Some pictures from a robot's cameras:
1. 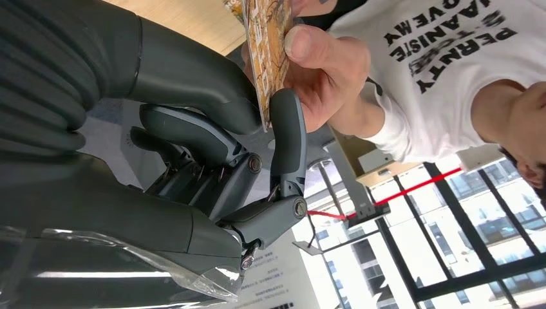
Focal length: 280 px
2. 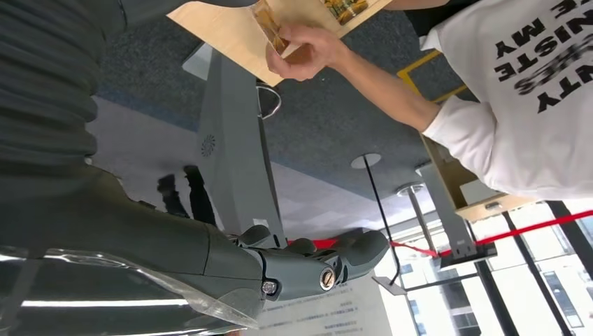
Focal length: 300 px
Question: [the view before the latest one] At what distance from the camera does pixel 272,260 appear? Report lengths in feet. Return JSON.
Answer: {"value_ft": 17.9}

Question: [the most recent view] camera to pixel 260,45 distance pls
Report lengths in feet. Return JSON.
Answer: {"value_ft": 1.7}

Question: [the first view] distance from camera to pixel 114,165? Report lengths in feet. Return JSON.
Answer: {"value_ft": 7.2}

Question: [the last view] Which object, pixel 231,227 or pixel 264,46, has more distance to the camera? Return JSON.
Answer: {"value": "pixel 231,227"}

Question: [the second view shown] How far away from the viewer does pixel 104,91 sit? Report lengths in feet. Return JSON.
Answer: {"value_ft": 4.9}

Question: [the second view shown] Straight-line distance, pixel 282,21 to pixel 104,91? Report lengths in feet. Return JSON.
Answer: {"value_ft": 4.5}

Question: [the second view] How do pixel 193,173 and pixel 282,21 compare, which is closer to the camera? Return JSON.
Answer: {"value": "pixel 282,21"}

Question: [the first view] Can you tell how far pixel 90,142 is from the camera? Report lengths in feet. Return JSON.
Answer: {"value_ft": 6.2}

